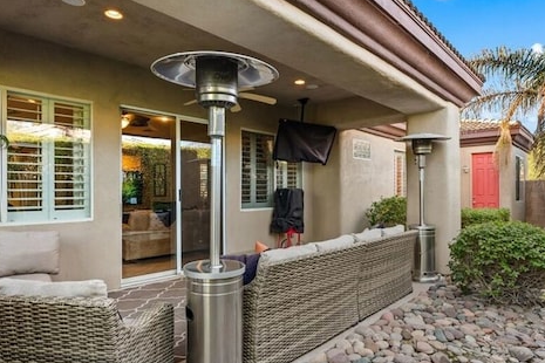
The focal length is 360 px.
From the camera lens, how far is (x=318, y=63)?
3.92 metres

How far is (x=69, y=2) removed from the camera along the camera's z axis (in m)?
3.55

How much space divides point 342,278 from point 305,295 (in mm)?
608

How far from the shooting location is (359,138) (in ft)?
28.6

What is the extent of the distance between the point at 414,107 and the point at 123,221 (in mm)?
4811

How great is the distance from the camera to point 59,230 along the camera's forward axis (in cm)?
454

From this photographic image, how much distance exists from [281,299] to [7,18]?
4.00 meters

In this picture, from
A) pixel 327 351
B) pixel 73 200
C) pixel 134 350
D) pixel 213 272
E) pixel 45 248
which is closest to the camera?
pixel 134 350

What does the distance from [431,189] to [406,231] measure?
1.21 meters

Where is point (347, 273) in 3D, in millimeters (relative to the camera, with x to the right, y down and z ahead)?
(757, 928, 3623)

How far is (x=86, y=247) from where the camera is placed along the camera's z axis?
4.74 meters

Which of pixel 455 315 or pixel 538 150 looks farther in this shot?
pixel 538 150

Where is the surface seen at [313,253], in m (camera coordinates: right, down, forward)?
(0.36, 0.63, 3.15)

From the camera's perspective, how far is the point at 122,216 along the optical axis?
17.3ft

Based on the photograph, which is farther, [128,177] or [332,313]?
[128,177]

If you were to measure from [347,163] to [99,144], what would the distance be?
17.1 feet

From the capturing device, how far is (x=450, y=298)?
4.66 m

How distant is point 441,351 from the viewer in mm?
3230

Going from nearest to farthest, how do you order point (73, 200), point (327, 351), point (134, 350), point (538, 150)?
point (134, 350) < point (327, 351) < point (73, 200) < point (538, 150)

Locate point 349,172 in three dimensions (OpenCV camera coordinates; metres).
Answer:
(1.78, -0.19, 8.30)

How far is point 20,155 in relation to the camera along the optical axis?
4352mm

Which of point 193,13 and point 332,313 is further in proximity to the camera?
point 332,313

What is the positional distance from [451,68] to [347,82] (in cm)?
195
